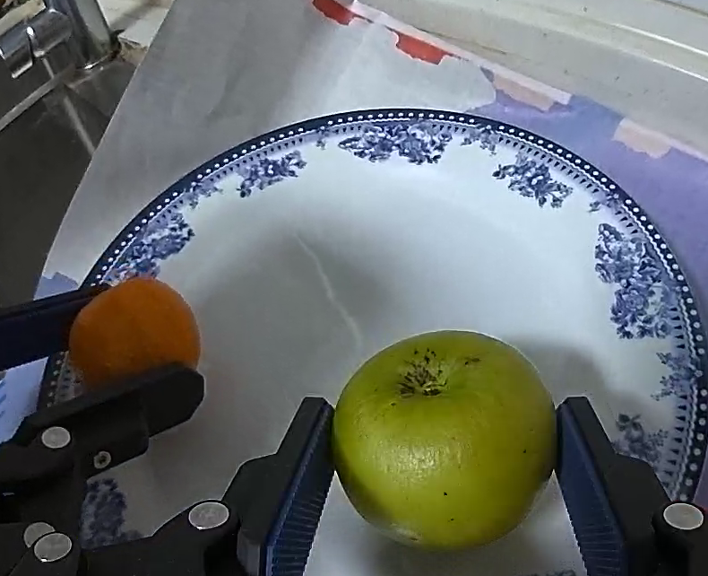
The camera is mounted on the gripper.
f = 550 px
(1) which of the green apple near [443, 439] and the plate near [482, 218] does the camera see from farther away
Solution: The plate
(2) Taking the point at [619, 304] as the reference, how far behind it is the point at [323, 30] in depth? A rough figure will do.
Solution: 88 mm
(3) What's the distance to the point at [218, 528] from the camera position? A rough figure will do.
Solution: 74 mm
